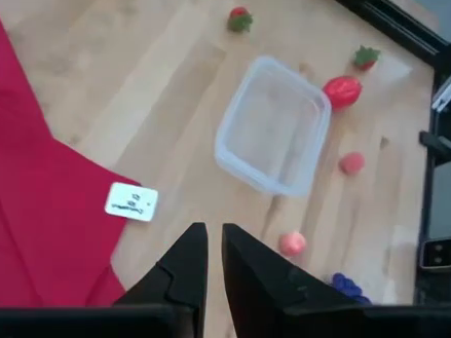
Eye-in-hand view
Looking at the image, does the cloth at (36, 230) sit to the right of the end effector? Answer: no
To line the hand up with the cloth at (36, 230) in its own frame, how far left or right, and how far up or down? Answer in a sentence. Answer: In the end effector's frame, pointing the fingers straight at the cloth at (36, 230) calls for a shift of 151mm to the left and 92mm down.
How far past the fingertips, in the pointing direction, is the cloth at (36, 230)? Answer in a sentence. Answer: Along the tool axis, the cloth at (36, 230) sits beyond the tool tip by 178mm.
